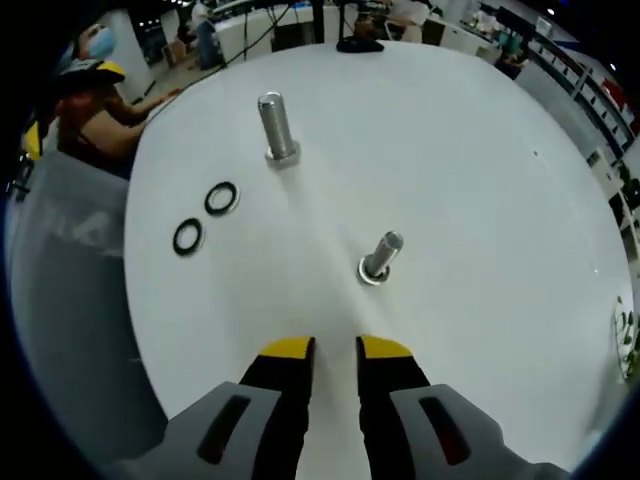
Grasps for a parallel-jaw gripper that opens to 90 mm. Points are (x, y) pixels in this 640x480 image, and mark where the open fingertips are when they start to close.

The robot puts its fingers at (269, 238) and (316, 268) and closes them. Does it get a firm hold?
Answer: No

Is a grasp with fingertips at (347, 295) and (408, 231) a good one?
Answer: Yes

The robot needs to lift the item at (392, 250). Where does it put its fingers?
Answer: [[357, 299], [398, 225]]

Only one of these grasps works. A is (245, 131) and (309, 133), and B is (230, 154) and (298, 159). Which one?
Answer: A

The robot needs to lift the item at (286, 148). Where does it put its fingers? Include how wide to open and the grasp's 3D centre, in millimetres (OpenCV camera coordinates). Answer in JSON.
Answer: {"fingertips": [[258, 118], [305, 133]], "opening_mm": 52, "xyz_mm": [-38, -96, 148]}

